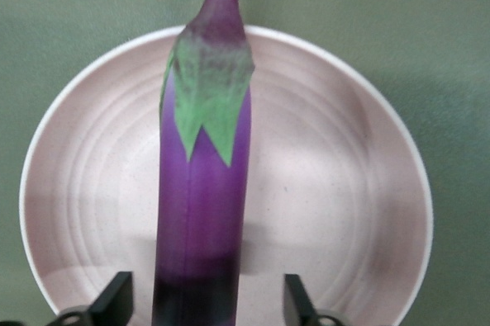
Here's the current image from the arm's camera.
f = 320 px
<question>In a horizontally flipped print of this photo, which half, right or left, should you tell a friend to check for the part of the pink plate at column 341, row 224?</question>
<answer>left</answer>
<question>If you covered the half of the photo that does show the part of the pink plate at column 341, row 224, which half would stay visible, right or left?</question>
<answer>left</answer>
